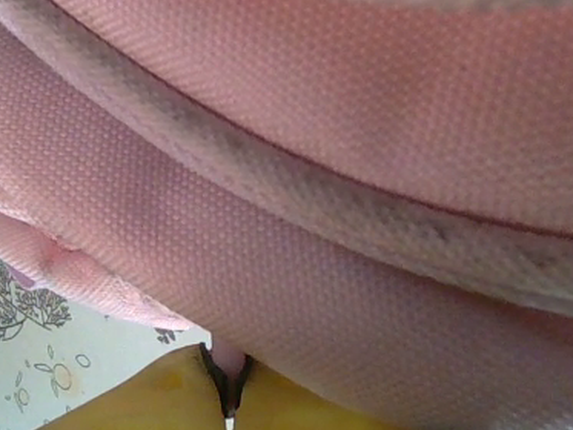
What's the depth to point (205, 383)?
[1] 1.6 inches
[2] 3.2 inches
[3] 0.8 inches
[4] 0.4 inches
[2]
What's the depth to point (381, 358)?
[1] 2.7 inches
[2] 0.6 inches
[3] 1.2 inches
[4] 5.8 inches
[1]
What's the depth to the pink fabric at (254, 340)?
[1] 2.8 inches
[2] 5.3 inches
[1]
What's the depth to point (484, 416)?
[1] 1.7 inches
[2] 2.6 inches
[2]
